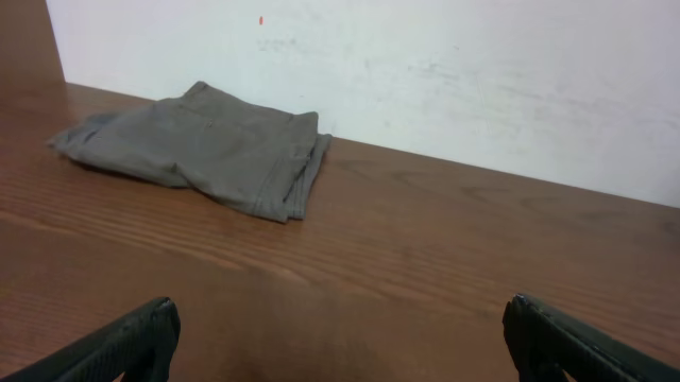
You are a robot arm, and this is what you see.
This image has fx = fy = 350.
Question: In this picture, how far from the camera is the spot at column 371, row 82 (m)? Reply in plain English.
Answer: It's 0.544 m away.

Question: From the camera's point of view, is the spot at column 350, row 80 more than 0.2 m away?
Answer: Yes

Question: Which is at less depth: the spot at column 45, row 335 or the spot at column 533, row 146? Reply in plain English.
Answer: The spot at column 45, row 335 is nearer the lens.

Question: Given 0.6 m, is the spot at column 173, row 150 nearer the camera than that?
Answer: Yes

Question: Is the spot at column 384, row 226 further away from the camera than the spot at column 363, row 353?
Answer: Yes

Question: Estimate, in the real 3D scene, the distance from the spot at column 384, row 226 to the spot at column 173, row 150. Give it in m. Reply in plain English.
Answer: My estimate is 0.267 m.

